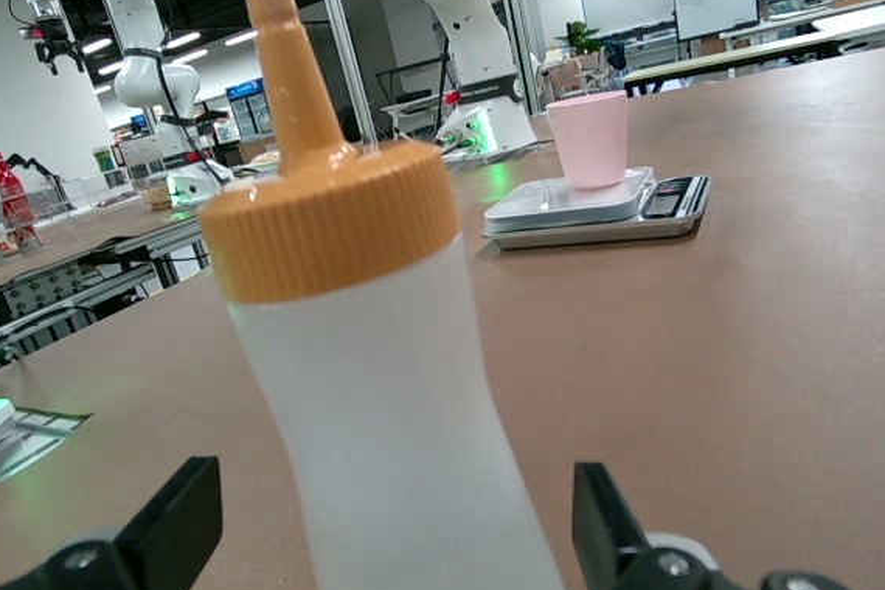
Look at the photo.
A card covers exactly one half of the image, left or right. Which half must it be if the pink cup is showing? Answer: left
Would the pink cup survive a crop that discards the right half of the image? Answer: no
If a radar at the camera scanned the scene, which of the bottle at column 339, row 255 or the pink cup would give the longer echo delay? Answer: the pink cup
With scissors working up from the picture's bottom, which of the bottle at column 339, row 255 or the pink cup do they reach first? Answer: the bottle
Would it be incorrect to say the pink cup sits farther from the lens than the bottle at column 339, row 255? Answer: no
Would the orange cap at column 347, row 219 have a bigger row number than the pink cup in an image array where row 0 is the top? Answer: yes
